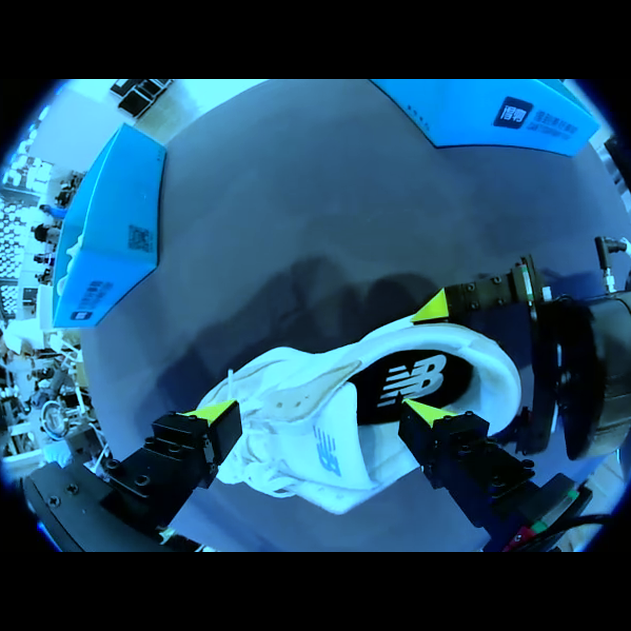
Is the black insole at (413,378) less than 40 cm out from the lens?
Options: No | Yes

Yes

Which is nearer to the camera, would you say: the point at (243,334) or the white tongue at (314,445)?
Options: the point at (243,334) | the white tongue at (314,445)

the white tongue at (314,445)

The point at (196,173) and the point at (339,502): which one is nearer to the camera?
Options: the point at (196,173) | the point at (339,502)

the point at (339,502)

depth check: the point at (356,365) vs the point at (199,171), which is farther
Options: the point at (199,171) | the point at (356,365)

the point at (199,171)

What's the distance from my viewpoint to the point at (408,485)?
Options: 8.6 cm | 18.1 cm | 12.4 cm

18.1 cm

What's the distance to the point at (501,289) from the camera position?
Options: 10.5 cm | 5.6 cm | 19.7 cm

10.5 cm

